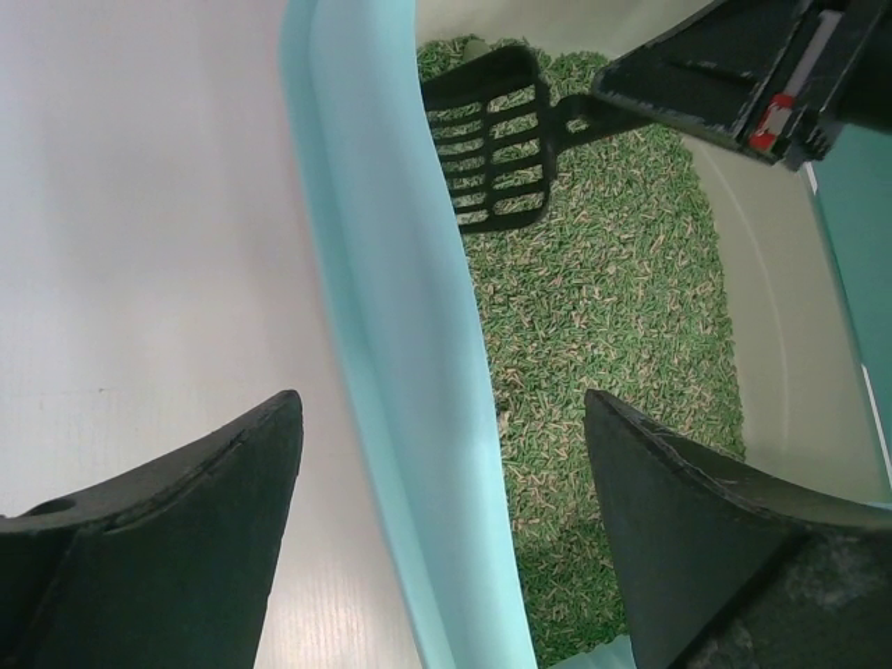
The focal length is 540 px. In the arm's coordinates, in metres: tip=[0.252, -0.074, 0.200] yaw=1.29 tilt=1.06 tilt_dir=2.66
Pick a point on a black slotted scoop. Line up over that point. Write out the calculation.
Black slotted scoop: pixel (499, 133)
Spot straight below the gripper: (374, 408)
Gap right in the picture ≈ 0.075 m
Gap up in the picture ≈ 0.157 m
Picture right, in the arm's axes = (cos(yaw), sin(yaw)) = (cos(1.29), sin(1.29)) = (0.277, 0.961)
Picture up, in the arm's axes = (-sin(yaw), cos(yaw)) = (-0.961, 0.277)
Move = gap right × picture right + gap up × picture up = 0.075 × (0.277, 0.961) + 0.157 × (-0.961, 0.277) = (-0.130, 0.116) m
Target = tip + move = (0.252, -0.074) + (-0.130, 0.116) = (0.122, 0.042) m
Length of the move = √((-0.130)² + 0.116²) = 0.174 m
Already lined up (within 0.02 m)? 0.174 ≥ 0.02, so no
